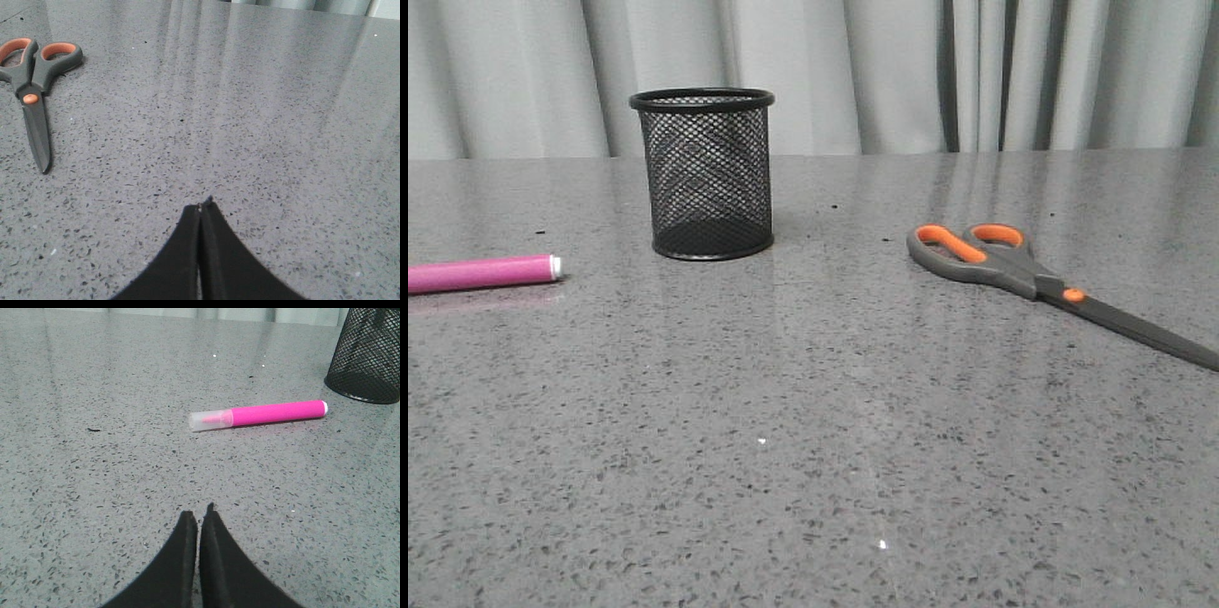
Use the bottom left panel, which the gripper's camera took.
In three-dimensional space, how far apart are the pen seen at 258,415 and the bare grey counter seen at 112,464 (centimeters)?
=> ~12.7 centimeters
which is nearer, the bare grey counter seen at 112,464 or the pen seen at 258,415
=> the bare grey counter
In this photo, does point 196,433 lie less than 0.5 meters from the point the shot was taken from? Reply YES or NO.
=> YES
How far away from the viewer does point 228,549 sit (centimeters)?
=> ~8.5 centimeters
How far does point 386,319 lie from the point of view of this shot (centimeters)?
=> ~29.0 centimeters
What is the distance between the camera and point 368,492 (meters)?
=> ~0.207 meters
